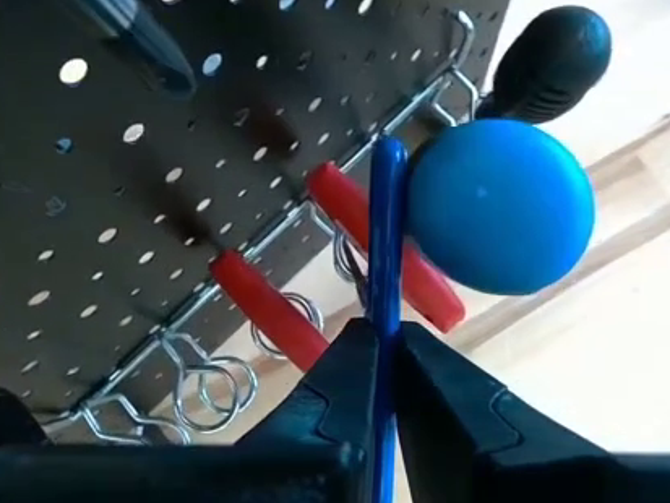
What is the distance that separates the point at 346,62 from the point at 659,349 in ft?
0.843

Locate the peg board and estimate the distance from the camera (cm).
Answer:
[42,171], 11.3 cm

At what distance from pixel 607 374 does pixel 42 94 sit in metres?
0.314

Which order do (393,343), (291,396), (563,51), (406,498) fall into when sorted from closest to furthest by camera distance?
1. (291,396)
2. (393,343)
3. (563,51)
4. (406,498)

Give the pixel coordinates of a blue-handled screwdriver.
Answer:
(498,206)

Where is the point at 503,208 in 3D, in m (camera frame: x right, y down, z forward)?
(0.026, -0.007, 0.081)

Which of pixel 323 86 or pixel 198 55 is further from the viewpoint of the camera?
pixel 323 86

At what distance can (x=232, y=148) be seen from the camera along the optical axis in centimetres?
16.2

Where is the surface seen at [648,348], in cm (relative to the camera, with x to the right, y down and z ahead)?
(18.2, 5.6, 30.8)

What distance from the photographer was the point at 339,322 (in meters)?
0.323

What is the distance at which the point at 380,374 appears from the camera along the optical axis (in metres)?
0.091

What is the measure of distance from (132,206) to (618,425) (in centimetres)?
28.8

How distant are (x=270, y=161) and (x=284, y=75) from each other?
1.45 inches

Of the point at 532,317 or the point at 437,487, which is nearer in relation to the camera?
the point at 437,487

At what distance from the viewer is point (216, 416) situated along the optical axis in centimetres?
31.2

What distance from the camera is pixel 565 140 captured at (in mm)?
343

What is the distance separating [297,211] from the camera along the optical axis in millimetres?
229

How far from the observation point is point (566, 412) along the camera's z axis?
30.2 centimetres

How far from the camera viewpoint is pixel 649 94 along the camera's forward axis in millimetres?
347
